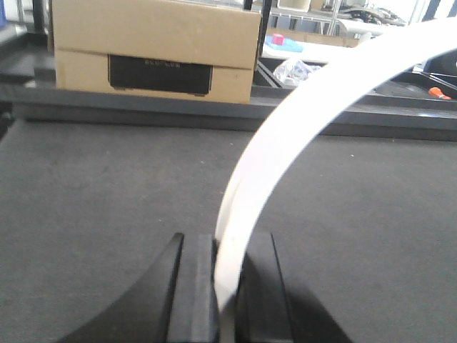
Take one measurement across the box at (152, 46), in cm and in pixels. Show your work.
Actual span ~ 46.9 cm
Edge pixels: (54, 39), (255, 55)
Span in the image = sqrt((255 - 54)**2 + (55 - 39)**2) = 202 px
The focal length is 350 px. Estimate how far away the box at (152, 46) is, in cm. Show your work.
Distance from the camera = focal length * actual span / span in the image = 350 * 46.9 / 202 = 81.3 cm
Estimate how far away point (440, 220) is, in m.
0.701
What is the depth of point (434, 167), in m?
0.910
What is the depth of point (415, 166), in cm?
90.3
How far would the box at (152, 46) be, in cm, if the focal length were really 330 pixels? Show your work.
Distance from the camera = focal length * actual span / span in the image = 330 * 46.9 / 202 = 76.6 cm
